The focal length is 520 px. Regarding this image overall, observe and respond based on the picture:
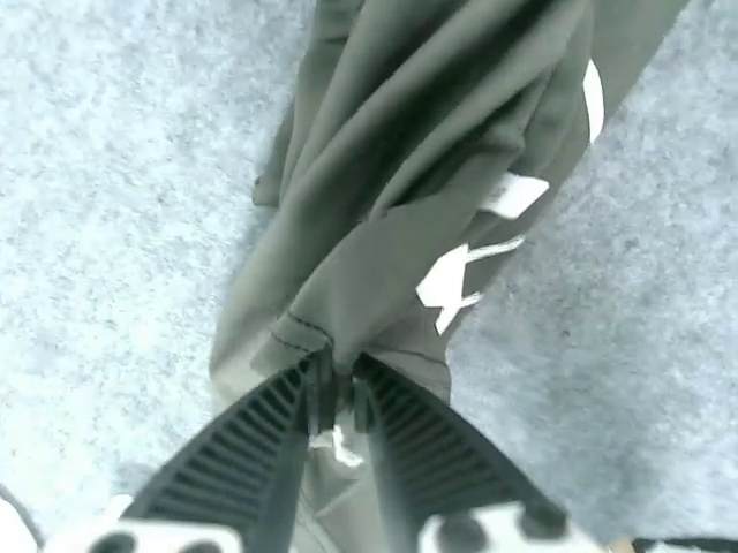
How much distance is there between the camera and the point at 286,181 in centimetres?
23.0

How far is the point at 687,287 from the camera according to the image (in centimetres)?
22.5

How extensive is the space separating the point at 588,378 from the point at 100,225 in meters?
0.244

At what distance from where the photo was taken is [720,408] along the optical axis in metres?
0.233

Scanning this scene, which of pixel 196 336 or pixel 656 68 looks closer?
pixel 656 68

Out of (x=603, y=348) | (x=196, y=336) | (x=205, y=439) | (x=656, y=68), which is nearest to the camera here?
(x=205, y=439)

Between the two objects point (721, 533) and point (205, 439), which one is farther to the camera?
point (721, 533)

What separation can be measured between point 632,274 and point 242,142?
7.21 inches

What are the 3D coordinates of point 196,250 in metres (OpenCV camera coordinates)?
(-0.083, -0.013, 0.252)

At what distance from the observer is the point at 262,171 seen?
0.788ft

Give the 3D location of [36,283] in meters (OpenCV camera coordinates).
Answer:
(-0.170, 0.004, 0.268)

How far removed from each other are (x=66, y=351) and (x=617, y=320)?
27.2 centimetres

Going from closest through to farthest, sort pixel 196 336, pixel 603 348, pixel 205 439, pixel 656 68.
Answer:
pixel 205 439 < pixel 656 68 < pixel 603 348 < pixel 196 336

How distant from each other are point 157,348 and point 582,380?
20.8 centimetres

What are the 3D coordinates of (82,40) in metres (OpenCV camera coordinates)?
(-0.131, -0.109, 0.241)

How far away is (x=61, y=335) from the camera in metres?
0.272

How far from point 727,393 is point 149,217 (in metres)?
0.278

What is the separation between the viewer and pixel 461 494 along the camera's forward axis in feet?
0.280

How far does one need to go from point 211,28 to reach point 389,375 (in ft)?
0.609

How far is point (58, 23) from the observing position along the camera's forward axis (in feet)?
0.790

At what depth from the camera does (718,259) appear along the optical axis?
22.1cm

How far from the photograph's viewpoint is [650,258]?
22.5 cm

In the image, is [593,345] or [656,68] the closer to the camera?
[656,68]
